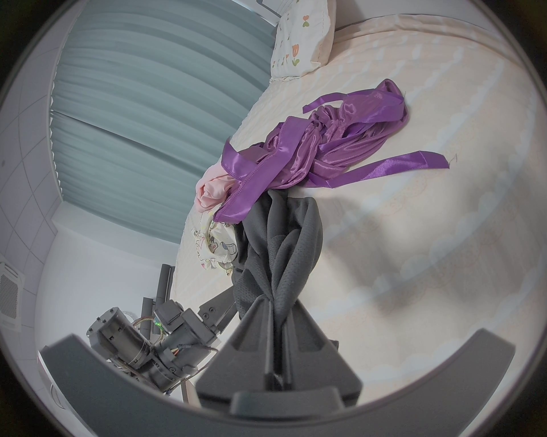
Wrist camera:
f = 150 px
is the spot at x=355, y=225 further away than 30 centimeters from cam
No

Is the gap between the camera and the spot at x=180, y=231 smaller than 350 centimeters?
Yes

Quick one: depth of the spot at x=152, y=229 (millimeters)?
About 2151 millimeters

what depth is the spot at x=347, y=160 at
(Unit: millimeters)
About 165 millimeters

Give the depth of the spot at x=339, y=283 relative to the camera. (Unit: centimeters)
About 14.0 centimeters

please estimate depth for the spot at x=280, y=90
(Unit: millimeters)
About 530 millimeters

